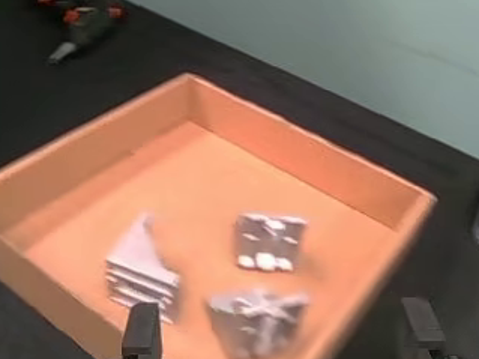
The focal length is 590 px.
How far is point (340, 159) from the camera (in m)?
0.402
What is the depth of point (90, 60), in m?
0.529
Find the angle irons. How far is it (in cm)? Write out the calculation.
Location: (269, 244)
Edges: (235, 241), (301, 245)
Size in the image = √((301 - 235)² + (245 - 241)²) = 66 px
Real size ≈ 3.8 cm
Depth = focal length · real size / size in the image = 590 · 3.8 / 66 = 34.0 cm
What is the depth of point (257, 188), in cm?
41.3
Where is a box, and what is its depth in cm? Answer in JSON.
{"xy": [39, 190], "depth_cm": 36.0}
